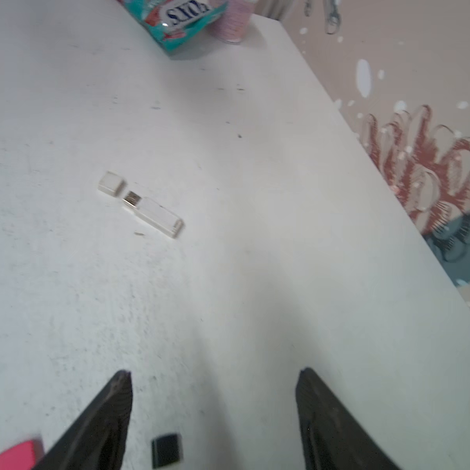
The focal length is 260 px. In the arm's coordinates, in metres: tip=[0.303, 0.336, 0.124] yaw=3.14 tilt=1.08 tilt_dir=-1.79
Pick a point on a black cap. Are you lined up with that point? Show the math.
Black cap: pixel (166, 449)
Going straight down, the gripper lands at: (155, 397)
Error right in the picture ≈ 0.010 m
Error up in the picture ≈ -0.027 m
Picture right, in the arm's axes = (cos(yaw), sin(yaw)) = (cos(3.14), sin(3.14)) = (-1.000, 0.002)
Picture up, in the arm's axes = (-sin(yaw), cos(yaw)) = (-0.002, -1.000)
Move = error right × picture right + error up × picture up = 0.010 × (-1.000, 0.002) + (-0.027) × (-0.002, -1.000) = (-0.010, 0.027) m
Goal = tip + move = (0.303, 0.336) + (-0.010, 0.027) = (0.293, 0.363) m
Distance to move = √((-0.010)² + 0.027²) = 0.029 m
Lined up (within 0.02 m)? 0.029 ≥ 0.02, so no
